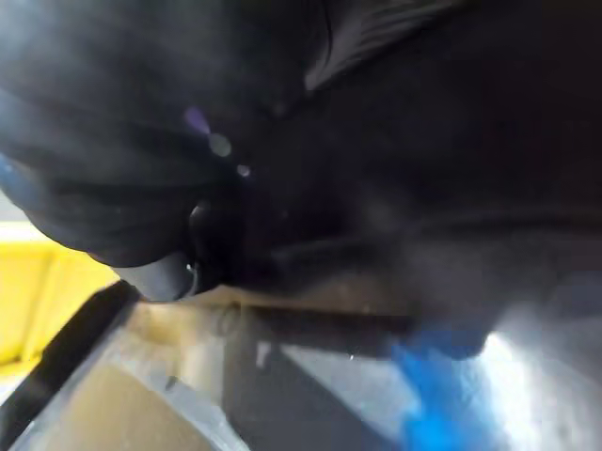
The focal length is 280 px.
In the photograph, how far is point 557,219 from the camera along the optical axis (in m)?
0.06

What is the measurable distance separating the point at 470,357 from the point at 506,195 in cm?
3.7

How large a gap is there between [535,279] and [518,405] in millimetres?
47

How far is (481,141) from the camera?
0.07 m

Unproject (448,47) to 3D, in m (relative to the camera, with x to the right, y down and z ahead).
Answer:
(0.034, -0.042, 0.062)

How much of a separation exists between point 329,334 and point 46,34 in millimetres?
82

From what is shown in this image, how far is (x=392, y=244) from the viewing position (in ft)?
0.23

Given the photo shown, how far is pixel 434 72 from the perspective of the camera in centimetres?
6.4

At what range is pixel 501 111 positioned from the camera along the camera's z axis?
66 mm

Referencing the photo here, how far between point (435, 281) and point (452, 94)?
43 millimetres

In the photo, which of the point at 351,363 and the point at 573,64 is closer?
the point at 573,64

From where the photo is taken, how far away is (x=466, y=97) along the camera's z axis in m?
0.06

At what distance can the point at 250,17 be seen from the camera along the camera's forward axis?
0.08 m

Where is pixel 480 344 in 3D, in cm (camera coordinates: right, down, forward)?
(4.2, 2.4, 6.4)

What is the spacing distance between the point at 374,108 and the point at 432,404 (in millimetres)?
72

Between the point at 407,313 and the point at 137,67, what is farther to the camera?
the point at 407,313

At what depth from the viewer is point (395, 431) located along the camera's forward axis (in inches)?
2.71

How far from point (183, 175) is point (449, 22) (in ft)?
0.22

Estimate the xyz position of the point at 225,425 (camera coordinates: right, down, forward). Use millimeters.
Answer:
(-24, 66, 101)

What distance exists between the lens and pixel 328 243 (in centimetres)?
8.3

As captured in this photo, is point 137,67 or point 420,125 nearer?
point 137,67
